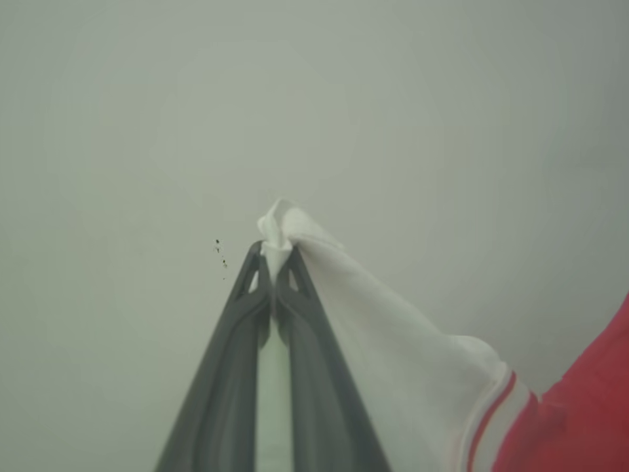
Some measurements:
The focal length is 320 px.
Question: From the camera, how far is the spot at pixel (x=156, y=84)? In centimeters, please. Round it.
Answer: ~41 cm.

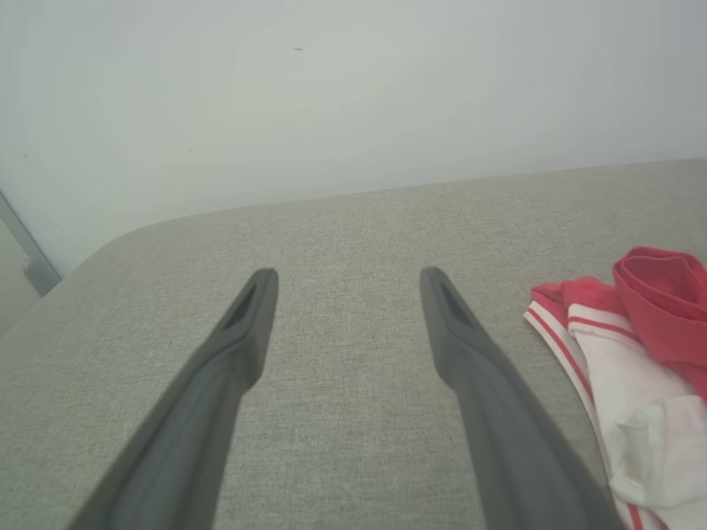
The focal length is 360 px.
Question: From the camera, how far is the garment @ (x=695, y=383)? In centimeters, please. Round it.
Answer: ~16 cm.

